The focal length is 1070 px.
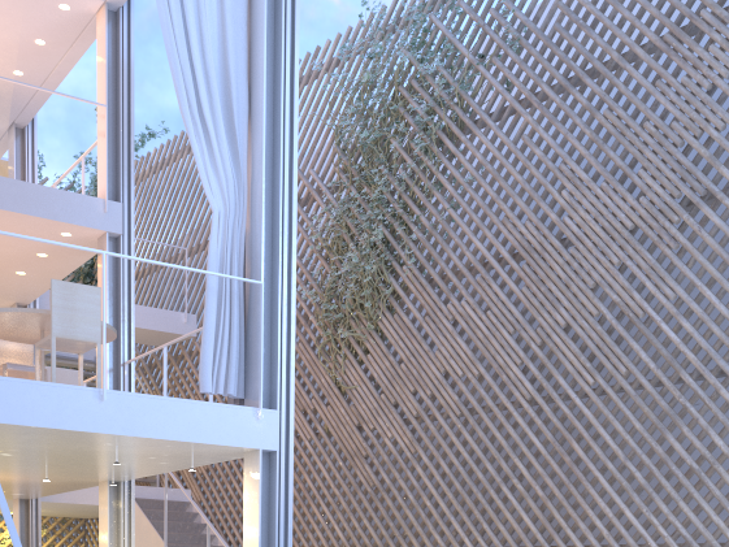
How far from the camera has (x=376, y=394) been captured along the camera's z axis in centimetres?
680

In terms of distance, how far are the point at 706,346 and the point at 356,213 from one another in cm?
273

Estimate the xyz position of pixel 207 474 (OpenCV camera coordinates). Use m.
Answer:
(-1.20, 1.45, 8.24)

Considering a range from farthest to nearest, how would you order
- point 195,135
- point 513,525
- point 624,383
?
1. point 513,525
2. point 624,383
3. point 195,135

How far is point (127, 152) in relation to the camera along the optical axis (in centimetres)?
655

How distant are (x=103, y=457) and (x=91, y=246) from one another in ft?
6.37

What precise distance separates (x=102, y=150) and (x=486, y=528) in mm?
2931

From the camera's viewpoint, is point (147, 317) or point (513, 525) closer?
point (513, 525)

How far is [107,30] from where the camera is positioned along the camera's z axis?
664cm

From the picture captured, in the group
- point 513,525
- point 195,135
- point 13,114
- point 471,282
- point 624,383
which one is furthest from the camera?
point 13,114

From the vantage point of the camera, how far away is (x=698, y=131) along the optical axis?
17.6 ft

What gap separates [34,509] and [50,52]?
111 inches

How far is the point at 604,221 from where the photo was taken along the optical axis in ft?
18.6

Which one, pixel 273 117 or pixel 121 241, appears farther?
pixel 121 241

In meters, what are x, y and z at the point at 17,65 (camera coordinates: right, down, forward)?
(-2.08, -1.14, 7.39)

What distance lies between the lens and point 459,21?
273 inches

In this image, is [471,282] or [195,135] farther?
[471,282]

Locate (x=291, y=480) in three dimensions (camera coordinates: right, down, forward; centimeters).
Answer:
(-31, 82, 452)

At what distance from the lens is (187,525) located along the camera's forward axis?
793cm

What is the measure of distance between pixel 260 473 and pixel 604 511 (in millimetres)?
1823

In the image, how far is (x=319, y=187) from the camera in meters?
7.78

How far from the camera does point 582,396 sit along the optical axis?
221 inches

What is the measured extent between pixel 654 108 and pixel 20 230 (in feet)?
11.0
